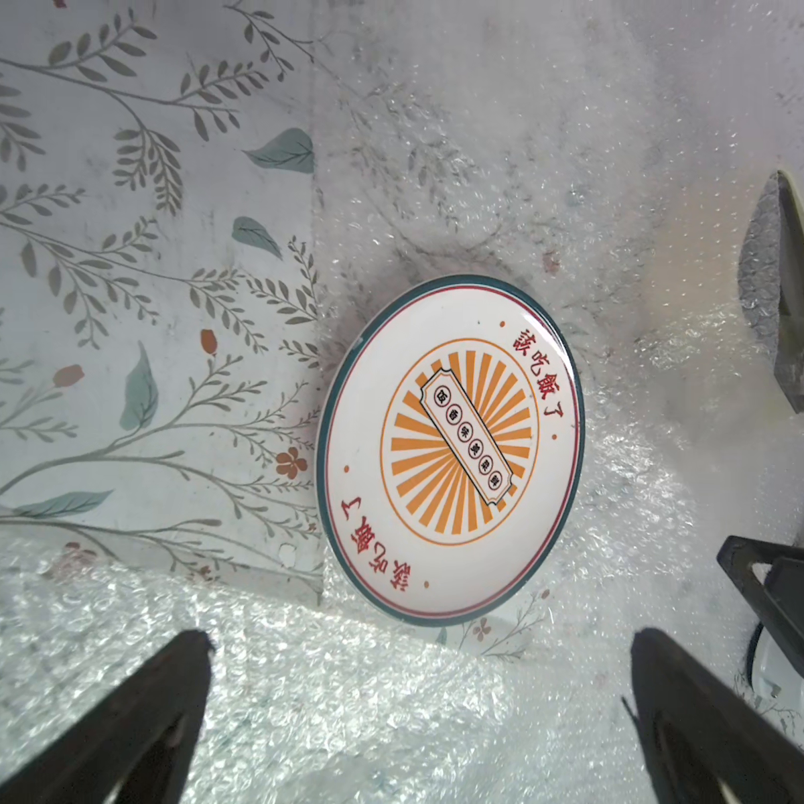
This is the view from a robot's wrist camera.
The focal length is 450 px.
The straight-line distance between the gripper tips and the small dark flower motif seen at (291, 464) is 13.4 centimetres.
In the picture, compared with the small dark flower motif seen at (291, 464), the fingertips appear lower.
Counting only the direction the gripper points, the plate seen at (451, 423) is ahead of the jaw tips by 15.5 centimetres.
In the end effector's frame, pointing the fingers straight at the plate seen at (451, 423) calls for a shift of 1.1 centimetres to the right and 3.6 centimetres down.
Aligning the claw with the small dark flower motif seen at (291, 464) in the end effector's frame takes 6.6 centimetres to the left and 3.3 centimetres down.
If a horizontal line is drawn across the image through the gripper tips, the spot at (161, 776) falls below it.
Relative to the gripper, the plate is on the right.
